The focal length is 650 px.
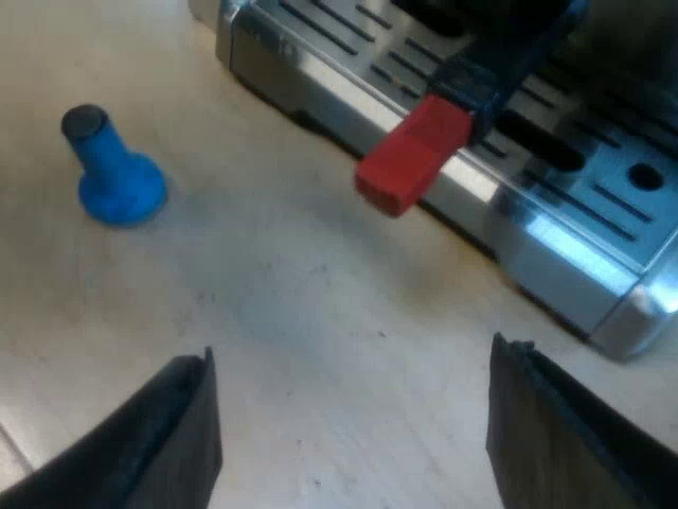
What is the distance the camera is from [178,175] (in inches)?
16.26

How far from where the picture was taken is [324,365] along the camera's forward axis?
0.351 m

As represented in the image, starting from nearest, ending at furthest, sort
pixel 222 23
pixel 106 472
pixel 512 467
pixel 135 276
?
pixel 106 472, pixel 512 467, pixel 135 276, pixel 222 23

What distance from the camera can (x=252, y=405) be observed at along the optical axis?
0.340 metres

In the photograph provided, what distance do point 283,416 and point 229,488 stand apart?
0.142ft

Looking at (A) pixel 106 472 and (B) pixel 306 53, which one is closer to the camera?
(A) pixel 106 472

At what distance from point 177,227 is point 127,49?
0.526 ft

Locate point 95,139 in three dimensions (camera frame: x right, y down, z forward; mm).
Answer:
(-132, -66, 341)

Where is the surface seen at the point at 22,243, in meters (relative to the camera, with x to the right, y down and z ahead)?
(-0.193, -0.013, 0.387)

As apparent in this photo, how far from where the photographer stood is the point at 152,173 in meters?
0.391

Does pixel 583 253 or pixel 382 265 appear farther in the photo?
pixel 382 265

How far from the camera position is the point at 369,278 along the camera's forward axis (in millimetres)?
378

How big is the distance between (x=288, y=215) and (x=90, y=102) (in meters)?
0.165

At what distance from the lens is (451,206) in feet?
1.189

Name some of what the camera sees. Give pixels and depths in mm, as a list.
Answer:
- blue tamper (114, 170): 364 mm
- espresso machine (572, 244): 326 mm

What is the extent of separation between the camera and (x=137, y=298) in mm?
370

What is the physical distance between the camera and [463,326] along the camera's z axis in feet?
1.192

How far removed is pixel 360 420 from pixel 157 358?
115mm
